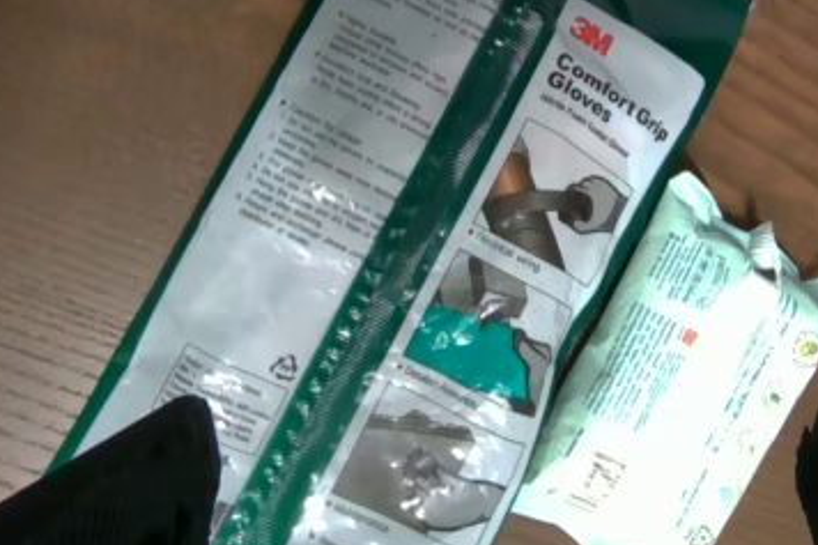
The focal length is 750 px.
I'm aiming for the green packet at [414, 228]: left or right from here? Left
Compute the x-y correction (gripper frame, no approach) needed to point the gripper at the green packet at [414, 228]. 28 mm left / 48 mm down
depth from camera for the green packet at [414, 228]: 239 mm
